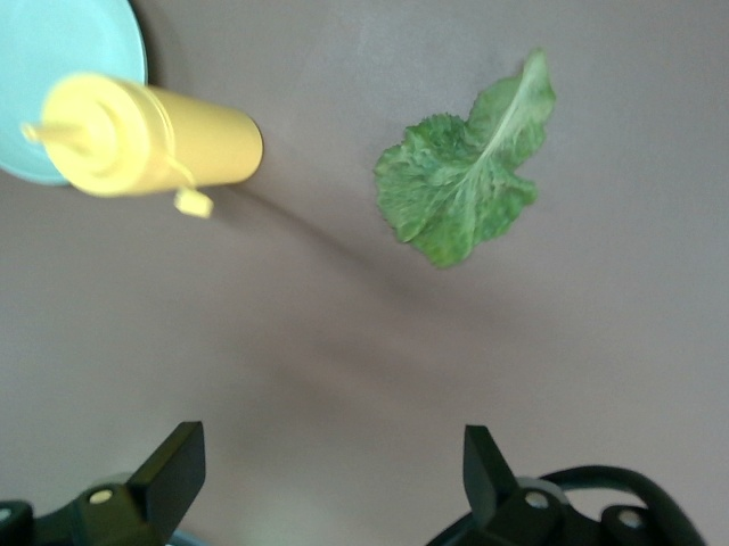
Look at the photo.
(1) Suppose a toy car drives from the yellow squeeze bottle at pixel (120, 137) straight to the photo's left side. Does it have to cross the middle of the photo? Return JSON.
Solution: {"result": "no"}
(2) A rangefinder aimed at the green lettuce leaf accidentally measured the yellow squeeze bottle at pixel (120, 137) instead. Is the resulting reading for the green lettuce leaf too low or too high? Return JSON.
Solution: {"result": "too low"}
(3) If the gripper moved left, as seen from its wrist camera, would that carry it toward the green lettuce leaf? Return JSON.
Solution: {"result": "no"}
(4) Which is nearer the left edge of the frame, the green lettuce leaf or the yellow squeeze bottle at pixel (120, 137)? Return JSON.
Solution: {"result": "the yellow squeeze bottle"}
